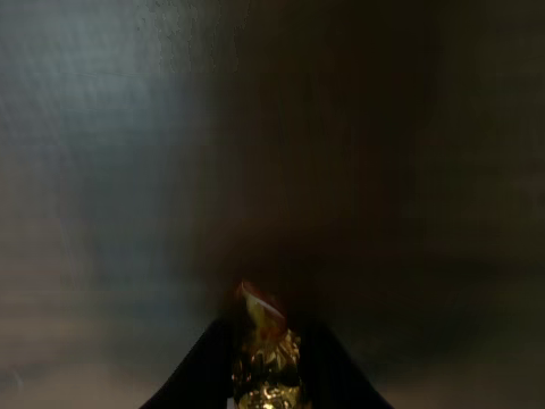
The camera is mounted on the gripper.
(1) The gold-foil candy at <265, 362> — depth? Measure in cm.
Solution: 8.3
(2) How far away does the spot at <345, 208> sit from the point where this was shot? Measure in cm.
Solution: 8.5
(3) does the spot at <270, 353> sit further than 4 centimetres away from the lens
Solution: Yes.
